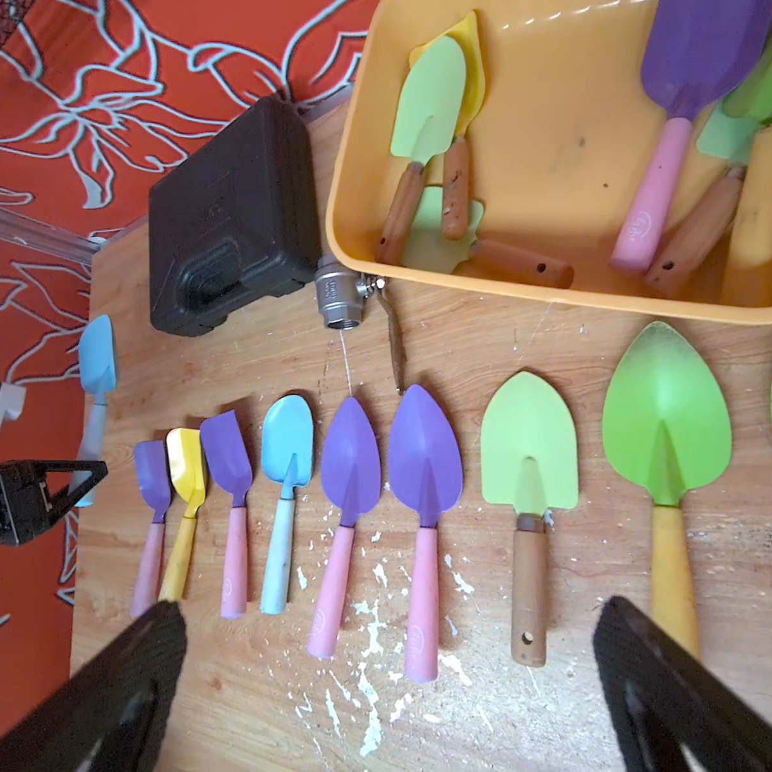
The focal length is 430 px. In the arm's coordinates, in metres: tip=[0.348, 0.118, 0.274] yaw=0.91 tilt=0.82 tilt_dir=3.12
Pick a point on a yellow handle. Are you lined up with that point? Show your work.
Yellow handle: at (672, 601)
Spot straight below the gripper: (589, 509)
Offset right in the picture ≈ 0.047 m
Offset up in the picture ≈ -0.044 m
Picture right, in the arm's axes = (cos(yaw), sin(yaw)) = (cos(0.91), sin(0.91)) = (0.614, 0.790)
Picture up, in the arm's axes = (-sin(yaw), cos(yaw)) = (-0.790, 0.614)
Move = offset right × picture right + offset up × picture up = 0.047 × (0.614, 0.790) + (-0.044) × (-0.790, 0.614) = (0.064, 0.010) m
Target = tip + move = (0.348, 0.118) + (0.064, 0.010) = (0.412, 0.128) m
Distance to move = √(0.064² + 0.010²) = 0.065 m
Lined up (within 0.02 m)? 0.065 ≥ 0.02, so no
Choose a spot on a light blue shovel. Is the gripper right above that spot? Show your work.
Light blue shovel: at (286, 424)
Spot straight below the gripper: (589, 509)
Offset right in the picture ≈ -0.291 m
Offset up in the picture ≈ 0.063 m
Picture right, in the arm's axes = (cos(yaw), sin(yaw)) = (cos(0.91), sin(0.91)) = (0.614, 0.790)
Picture up, in the arm's axes = (-sin(yaw), cos(yaw)) = (-0.790, 0.614)
Move = offset right × picture right + offset up × picture up = -0.291 × (0.614, 0.790) + 0.063 × (-0.790, 0.614) = (-0.228, -0.191) m
Target = tip + move = (0.348, 0.118) + (-0.228, -0.191) = (0.120, -0.073) m
Distance to move = √((-0.228)² + (-0.191)²) = 0.297 m
Lined up (within 0.02 m)? 0.297 ≥ 0.02, so no
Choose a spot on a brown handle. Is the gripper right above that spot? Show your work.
Brown handle: at (711, 215)
Spot straight below the gripper: (589, 509)
Offset right in the picture ≈ 0.085 m
Offset up in the picture ≈ 0.172 m
Picture right, in the arm's axes = (cos(yaw), sin(yaw)) = (cos(0.91), sin(0.91)) = (0.614, 0.790)
Picture up, in the arm's axes = (-sin(yaw), cos(yaw)) = (-0.790, 0.614)
Move = offset right × picture right + offset up × picture up = 0.085 × (0.614, 0.790) + 0.172 × (-0.790, 0.614) = (-0.084, 0.173) m
Target = tip + move = (0.348, 0.118) + (-0.084, 0.173) = (0.264, 0.291) m
Distance to move = √((-0.084)² + 0.173²) = 0.192 m
Lined up (within 0.02 m)? 0.192 ≥ 0.02, so no
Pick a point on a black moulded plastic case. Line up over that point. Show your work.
Black moulded plastic case: at (235, 248)
Spot straight below the gripper: (589, 509)
Offset right in the picture ≈ -0.318 m
Offset up in the picture ≈ 0.233 m
Picture right, in the arm's axes = (cos(yaw), sin(yaw)) = (cos(0.91), sin(0.91)) = (0.614, 0.790)
Picture up, in the arm's axes = (-sin(yaw), cos(yaw)) = (-0.790, 0.614)
Move = offset right × picture right + offset up × picture up = -0.318 × (0.614, 0.790) + 0.233 × (-0.790, 0.614) = (-0.379, -0.108) m
Target = tip + move = (0.348, 0.118) + (-0.379, -0.108) = (-0.031, 0.010) m
Distance to move = √((-0.379)² + (-0.108)²) = 0.394 m
Lined up to begin with (within 0.02 m)? 0.394 ≥ 0.02, so no
